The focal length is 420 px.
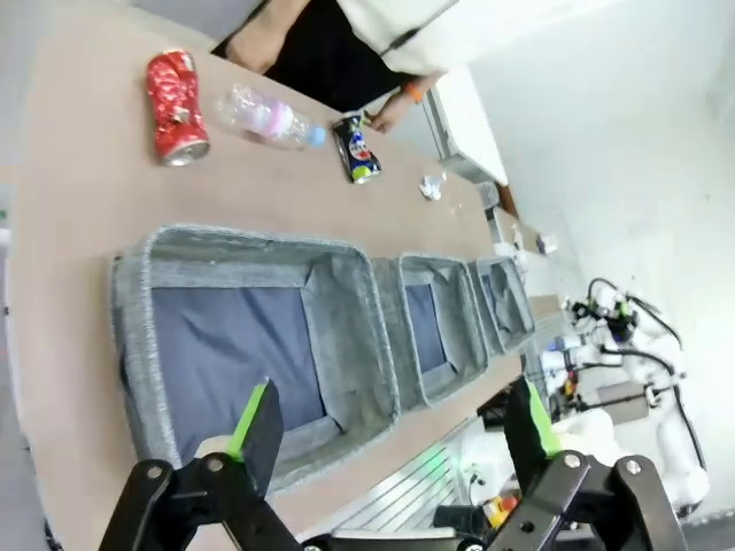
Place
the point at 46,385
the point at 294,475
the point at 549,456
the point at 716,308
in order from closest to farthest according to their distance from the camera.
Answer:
the point at 549,456
the point at 46,385
the point at 294,475
the point at 716,308

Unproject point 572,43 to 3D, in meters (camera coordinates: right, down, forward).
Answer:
(1.394, -1.660, 2.334)

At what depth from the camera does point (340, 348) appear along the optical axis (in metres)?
0.51

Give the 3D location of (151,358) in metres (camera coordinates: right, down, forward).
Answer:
(-0.148, 0.052, 0.249)

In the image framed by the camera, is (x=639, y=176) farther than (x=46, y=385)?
Yes

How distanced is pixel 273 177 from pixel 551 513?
515mm

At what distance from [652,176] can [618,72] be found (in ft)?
3.45

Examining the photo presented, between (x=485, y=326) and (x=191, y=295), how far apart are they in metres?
0.63

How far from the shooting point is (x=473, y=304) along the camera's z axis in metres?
0.78

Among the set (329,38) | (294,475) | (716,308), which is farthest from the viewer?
(716,308)

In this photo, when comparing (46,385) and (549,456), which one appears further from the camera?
(46,385)

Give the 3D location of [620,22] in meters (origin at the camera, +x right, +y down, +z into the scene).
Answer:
(1.683, -1.755, 2.064)

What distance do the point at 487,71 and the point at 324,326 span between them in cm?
286.3

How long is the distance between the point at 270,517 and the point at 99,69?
45.5cm

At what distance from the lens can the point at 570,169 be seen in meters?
3.57

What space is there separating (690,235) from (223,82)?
384.7 centimetres

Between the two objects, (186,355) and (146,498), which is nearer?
(146,498)

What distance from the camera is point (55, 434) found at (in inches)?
9.39

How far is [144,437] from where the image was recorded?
270mm

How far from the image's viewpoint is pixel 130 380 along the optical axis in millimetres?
275

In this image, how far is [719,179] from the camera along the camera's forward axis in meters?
2.69

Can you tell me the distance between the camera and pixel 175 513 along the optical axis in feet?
0.28

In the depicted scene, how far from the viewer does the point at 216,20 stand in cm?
162.1
